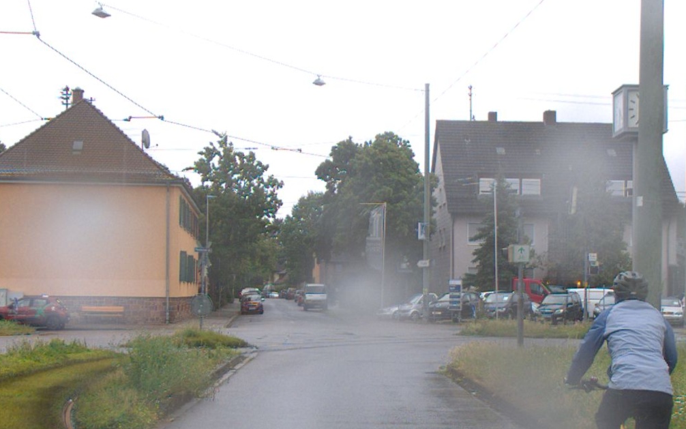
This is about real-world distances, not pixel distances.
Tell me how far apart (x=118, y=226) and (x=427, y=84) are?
679 inches

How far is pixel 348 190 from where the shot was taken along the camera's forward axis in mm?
73347

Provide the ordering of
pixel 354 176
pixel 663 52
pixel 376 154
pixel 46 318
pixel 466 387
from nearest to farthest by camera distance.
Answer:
1. pixel 663 52
2. pixel 466 387
3. pixel 46 318
4. pixel 376 154
5. pixel 354 176

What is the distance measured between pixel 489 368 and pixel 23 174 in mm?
39667

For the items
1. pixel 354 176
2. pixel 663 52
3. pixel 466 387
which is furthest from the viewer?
pixel 354 176

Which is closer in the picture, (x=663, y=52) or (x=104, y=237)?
(x=663, y=52)

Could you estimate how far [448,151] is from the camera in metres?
80.1

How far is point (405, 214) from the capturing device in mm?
71282

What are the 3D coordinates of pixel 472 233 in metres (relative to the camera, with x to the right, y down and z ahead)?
(8.92, 1.27, 75.81)

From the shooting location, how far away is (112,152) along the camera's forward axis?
5591 cm

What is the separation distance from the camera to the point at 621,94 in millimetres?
19211

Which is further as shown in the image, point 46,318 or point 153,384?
point 46,318

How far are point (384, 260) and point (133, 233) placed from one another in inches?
779

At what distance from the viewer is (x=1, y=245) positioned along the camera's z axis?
53968mm

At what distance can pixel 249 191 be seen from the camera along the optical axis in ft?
263

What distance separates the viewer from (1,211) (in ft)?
178

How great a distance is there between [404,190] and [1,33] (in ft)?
181

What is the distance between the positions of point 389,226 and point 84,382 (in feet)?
177

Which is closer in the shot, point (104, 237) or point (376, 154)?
point (104, 237)

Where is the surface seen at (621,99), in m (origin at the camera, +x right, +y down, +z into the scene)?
(4.86, -1.91, 19.26)

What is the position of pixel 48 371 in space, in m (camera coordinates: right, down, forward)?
(-5.33, 2.70, 19.86)

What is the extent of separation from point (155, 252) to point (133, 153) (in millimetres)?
5143

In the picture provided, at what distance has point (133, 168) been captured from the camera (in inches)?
2182
